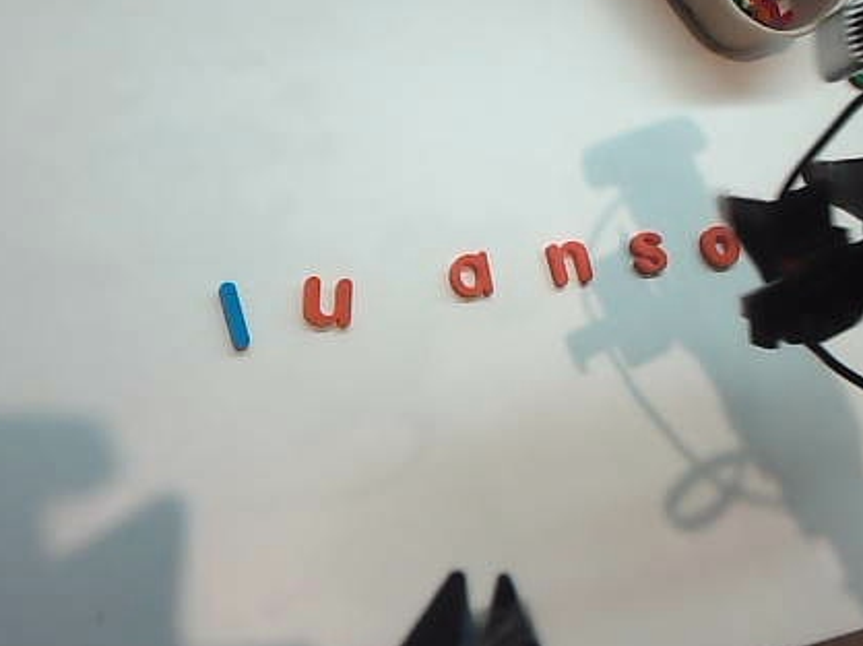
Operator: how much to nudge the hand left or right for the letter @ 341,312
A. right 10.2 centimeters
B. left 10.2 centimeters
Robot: B
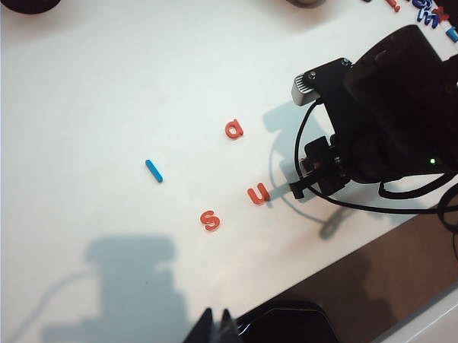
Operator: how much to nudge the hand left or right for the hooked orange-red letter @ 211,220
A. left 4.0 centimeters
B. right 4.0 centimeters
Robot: A
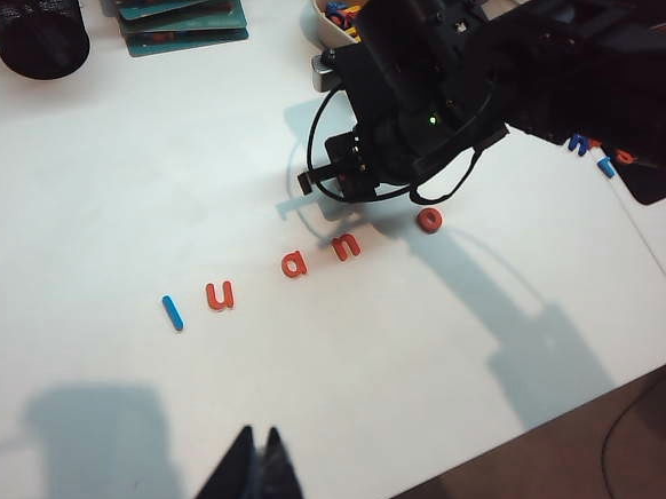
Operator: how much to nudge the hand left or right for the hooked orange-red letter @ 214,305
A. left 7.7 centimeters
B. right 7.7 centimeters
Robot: A
